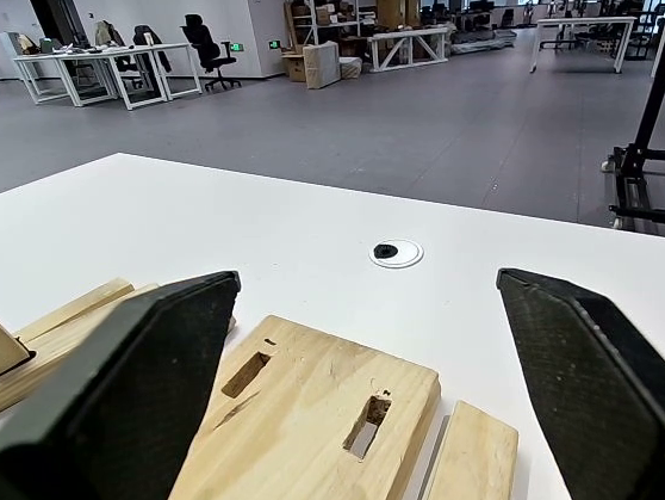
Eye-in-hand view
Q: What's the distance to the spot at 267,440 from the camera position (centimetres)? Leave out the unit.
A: 19.4
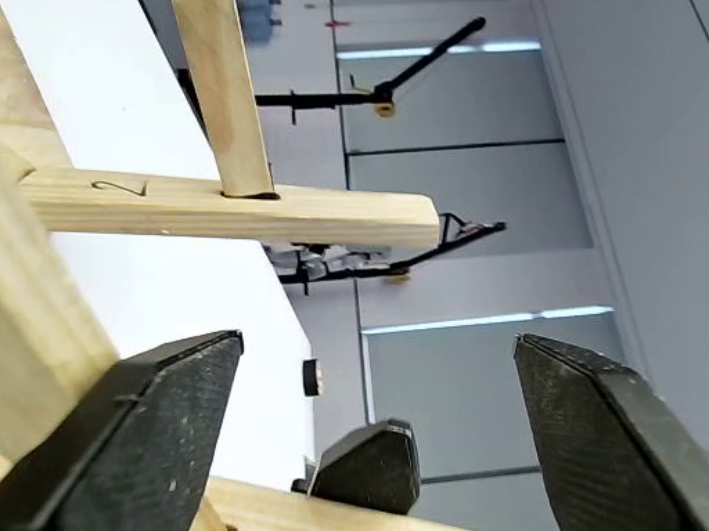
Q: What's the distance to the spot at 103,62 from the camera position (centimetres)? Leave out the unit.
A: 33.8
